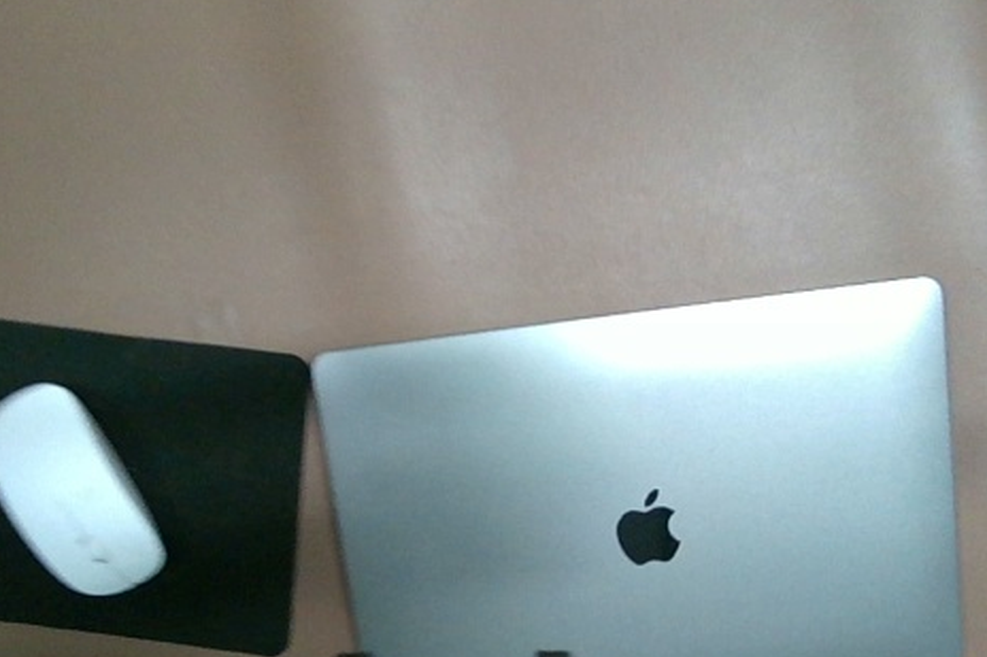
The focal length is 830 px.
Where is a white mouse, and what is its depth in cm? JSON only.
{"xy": [71, 487], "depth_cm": 40.1}
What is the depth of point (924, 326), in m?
0.392
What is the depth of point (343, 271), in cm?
40.4
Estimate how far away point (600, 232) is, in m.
0.397
